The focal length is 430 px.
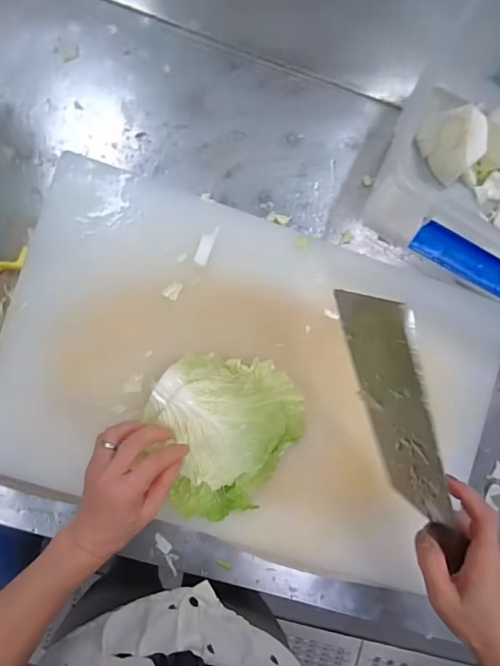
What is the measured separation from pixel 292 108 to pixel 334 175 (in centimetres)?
9.2

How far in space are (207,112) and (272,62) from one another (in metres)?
0.103

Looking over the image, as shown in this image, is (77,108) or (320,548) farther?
(77,108)

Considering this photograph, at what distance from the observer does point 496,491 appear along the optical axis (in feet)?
1.693

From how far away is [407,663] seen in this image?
1252 mm

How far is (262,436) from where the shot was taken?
44.0cm

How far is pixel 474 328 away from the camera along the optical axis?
0.538 m

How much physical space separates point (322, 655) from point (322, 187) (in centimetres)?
135.3

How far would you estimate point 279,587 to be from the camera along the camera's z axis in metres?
0.455

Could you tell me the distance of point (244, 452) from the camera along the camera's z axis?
0.434 meters

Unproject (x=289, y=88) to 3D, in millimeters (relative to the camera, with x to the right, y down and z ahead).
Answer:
(41, -274, 577)

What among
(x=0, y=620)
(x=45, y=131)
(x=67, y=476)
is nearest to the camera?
(x=0, y=620)

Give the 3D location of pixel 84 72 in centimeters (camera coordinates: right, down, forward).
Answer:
(-19.3, -28.6, 54.5)

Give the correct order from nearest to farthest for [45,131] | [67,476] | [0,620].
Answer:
1. [0,620]
2. [67,476]
3. [45,131]

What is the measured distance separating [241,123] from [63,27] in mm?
227

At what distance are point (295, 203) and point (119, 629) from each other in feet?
1.643

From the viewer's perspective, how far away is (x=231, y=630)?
1.161ft

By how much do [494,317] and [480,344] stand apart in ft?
0.125

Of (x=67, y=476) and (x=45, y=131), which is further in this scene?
(x=45, y=131)

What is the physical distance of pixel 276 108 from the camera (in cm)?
57.0

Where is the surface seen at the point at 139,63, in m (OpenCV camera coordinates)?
(-0.132, -0.298, 0.557)

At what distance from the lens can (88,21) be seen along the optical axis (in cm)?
55.6

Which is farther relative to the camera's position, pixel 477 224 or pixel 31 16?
pixel 31 16
